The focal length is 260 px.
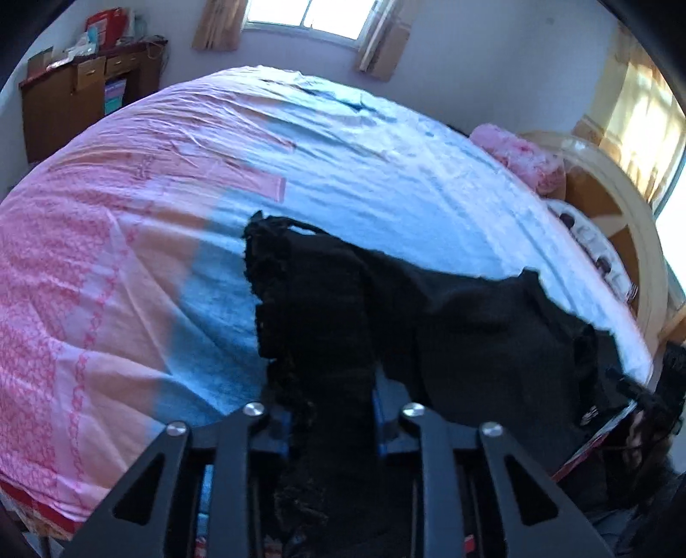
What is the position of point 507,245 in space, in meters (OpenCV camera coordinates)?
(0.267, -0.074, 0.338)

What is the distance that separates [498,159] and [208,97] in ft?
4.54

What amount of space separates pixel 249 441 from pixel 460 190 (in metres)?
0.48

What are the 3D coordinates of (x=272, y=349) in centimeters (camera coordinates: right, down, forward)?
(-2.5, 2.3, 10.3)

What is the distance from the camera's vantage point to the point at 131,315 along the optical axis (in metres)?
0.11

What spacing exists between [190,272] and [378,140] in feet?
1.39

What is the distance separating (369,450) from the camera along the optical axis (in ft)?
0.30

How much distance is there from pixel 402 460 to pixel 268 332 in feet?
0.23

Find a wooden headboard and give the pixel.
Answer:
(618, 240)

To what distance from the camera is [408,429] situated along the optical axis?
0.07 m

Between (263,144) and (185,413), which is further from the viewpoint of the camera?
(263,144)

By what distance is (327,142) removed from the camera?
326mm

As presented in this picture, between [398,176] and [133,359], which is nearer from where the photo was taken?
[133,359]

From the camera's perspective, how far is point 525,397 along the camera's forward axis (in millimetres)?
154

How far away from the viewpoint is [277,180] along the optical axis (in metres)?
0.22

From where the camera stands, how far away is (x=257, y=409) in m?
0.08

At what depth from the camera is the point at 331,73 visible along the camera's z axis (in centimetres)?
153.1

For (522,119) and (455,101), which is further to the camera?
(455,101)
